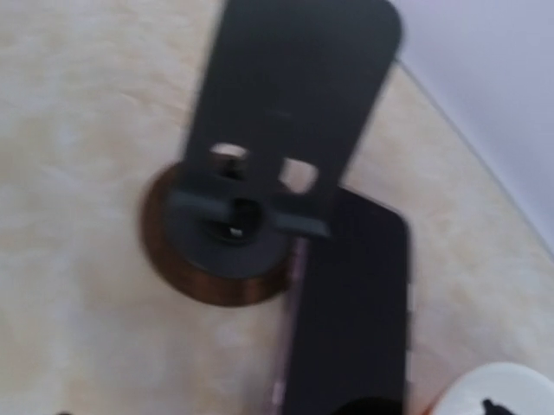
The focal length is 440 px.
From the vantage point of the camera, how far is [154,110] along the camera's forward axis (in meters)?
0.266

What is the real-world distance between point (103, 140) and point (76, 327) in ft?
0.357

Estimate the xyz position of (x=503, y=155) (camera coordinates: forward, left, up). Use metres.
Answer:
(0.378, -0.213, 0.049)

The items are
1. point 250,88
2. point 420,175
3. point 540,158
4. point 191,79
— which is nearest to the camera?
point 250,88

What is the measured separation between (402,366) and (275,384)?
67mm

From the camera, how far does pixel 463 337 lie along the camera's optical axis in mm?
252

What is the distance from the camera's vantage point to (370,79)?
15.7 cm

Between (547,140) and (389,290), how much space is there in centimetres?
22.4

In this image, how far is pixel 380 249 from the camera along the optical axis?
25.1 centimetres

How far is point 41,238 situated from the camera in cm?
19.8

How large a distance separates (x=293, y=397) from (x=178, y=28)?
271 mm

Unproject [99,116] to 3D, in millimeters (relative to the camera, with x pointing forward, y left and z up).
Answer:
(249, 103, 54)

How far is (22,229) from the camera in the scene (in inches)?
7.73

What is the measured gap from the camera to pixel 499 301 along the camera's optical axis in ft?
0.918

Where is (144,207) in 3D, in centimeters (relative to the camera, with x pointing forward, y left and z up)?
(22.5, 6.6, 0.0)

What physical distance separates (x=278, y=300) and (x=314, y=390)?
0.051 m

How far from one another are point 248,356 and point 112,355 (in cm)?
6.3

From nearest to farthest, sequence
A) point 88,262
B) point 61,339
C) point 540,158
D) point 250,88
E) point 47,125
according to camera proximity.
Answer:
point 250,88
point 61,339
point 88,262
point 47,125
point 540,158

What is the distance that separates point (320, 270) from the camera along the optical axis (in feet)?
0.748

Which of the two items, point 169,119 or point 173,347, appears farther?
point 169,119

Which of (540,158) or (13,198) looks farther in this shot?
(540,158)

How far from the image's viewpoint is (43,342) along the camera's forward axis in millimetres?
173

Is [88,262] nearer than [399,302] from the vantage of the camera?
Yes
